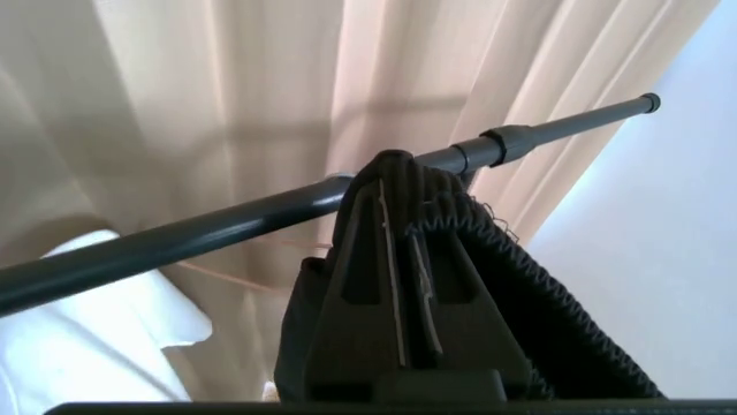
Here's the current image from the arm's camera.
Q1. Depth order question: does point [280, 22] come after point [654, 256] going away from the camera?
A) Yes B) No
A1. B

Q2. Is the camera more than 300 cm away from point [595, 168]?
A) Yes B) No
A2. B

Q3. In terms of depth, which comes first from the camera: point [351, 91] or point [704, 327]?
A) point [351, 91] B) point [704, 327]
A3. A

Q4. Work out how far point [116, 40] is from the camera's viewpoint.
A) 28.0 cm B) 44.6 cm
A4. A

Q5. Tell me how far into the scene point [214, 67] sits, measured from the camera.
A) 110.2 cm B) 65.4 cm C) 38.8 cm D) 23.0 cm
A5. C

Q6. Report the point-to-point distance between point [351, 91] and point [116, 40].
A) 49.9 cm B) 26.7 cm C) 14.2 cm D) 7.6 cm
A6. B

